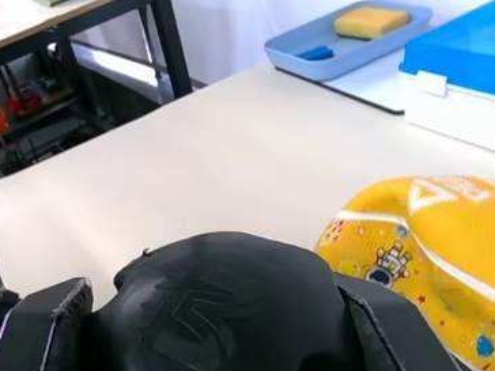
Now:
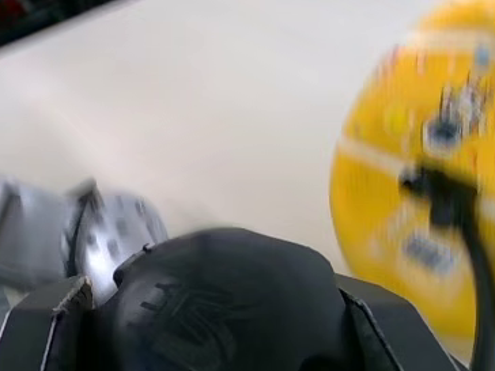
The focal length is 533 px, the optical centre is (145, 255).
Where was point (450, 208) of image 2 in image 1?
hidden
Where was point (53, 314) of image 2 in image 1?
on the gripper
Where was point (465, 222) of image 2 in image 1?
hidden
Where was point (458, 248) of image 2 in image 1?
hidden
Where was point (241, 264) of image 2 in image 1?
on the gripper
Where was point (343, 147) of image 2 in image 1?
hidden
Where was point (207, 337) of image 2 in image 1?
on the gripper
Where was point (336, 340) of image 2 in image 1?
on the gripper
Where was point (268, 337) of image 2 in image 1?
on the gripper
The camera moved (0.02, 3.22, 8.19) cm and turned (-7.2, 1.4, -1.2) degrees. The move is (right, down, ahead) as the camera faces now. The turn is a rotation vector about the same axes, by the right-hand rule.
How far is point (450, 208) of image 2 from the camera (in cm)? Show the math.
Match in image 1: hidden, so can't triangulate
Depth by eye: about 20.4 cm
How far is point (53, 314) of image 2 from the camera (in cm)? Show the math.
Match in image 1: it moves with the camera, so can't triangulate
Depth by eye: about 7.8 cm
